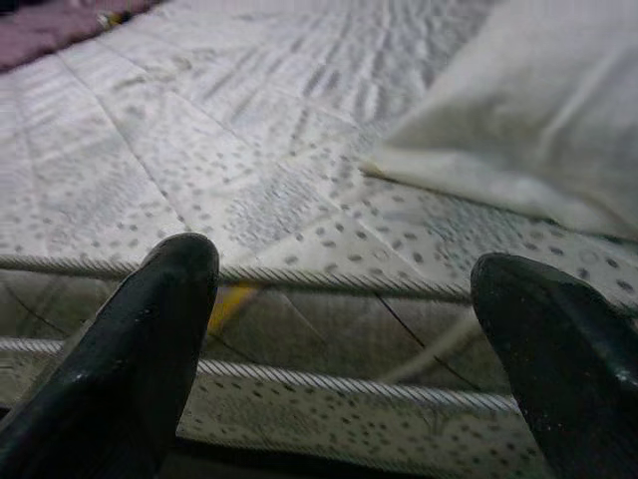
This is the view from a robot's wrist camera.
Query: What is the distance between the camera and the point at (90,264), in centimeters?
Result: about 29.7 cm
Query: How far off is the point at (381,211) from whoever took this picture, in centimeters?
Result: about 30.2 cm
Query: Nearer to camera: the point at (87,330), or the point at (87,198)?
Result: the point at (87,330)
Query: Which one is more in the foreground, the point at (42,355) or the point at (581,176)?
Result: the point at (581,176)
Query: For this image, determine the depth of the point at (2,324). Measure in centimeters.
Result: about 32.3 cm
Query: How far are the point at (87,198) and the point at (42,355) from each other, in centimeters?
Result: about 14.1 cm
